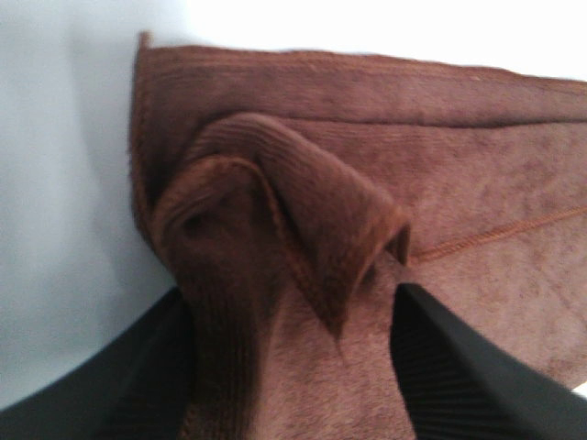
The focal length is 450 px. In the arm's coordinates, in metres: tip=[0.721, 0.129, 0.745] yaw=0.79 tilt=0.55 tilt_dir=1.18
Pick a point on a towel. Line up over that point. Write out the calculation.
Towel: pixel (303, 221)
Going straight down, the gripper lands at: (279, 310)
Gap right in the picture ≈ 0.002 m
Gap up in the picture ≈ 0.027 m
Picture right, in the arm's axes = (cos(yaw), sin(yaw)) = (cos(0.79), sin(0.79)) = (0.704, 0.710)
Picture up, in the arm's axes = (-sin(yaw), cos(yaw)) = (-0.710, 0.704)
Move = gap right × picture right + gap up × picture up = 0.002 × (0.704, 0.710) + 0.027 × (-0.710, 0.704) = (-0.018, 0.020) m
New position = tip + move = (0.721, 0.129) + (-0.018, 0.020) = (0.703, 0.149) m
Length of the move = √((-0.018)² + 0.020²) = 0.027 m
Lined up before the move (within 0.02 m)? 0.027 ≥ 0.02, so no
